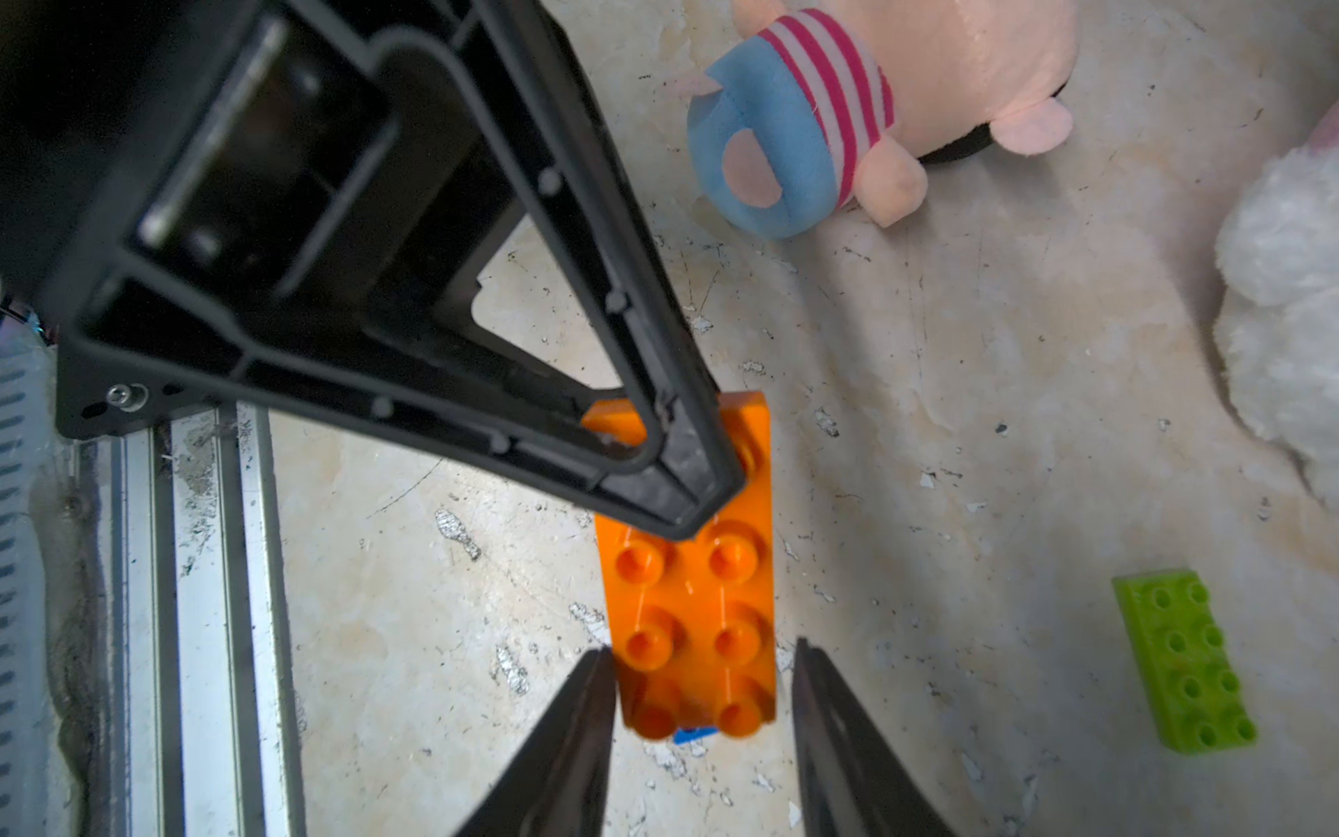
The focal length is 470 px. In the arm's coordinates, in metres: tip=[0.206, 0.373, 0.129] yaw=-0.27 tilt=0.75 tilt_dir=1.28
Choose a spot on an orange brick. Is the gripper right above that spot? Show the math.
Orange brick: at (692, 602)
Going straight down, the gripper lands at: (688, 677)
Error right in the picture ≈ 0.000 m
Error up in the picture ≈ 0.015 m
Picture right, in the arm's axes = (cos(yaw), sin(yaw)) = (cos(-0.27), sin(-0.27)) = (0.964, -0.267)
Picture up, in the arm's axes = (-sin(yaw), cos(yaw)) = (0.267, 0.964)
Move = error right * picture right + error up * picture up = 0.000 * (0.964, -0.267) + 0.015 * (0.267, 0.964) = (0.004, 0.014) m
Target = tip + move = (0.206, 0.373) + (0.004, 0.014) = (0.210, 0.387) m
Distance to move = sqrt(0.004^2 + 0.014^2) = 0.015 m
Lined up (within 0.02 m)? 0.015 < 0.02, so yes
